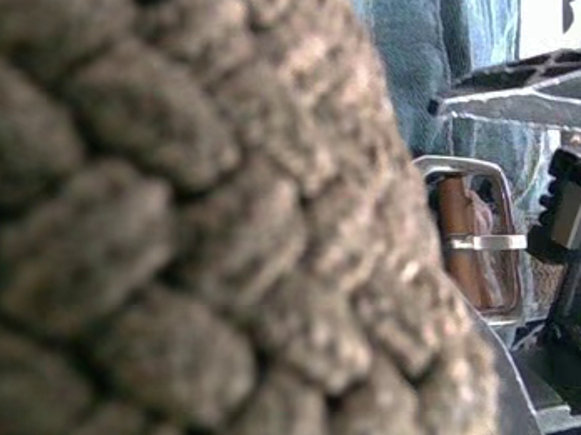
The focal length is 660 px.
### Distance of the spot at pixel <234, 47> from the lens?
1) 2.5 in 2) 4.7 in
1

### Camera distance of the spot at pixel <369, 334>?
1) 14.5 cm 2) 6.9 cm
2

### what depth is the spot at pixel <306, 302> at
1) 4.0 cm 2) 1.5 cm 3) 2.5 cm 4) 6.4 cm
4

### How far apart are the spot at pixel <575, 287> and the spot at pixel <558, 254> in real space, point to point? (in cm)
1.0 cm

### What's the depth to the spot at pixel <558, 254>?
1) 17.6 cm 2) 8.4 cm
1

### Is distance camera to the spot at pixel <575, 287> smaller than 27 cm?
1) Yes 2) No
1

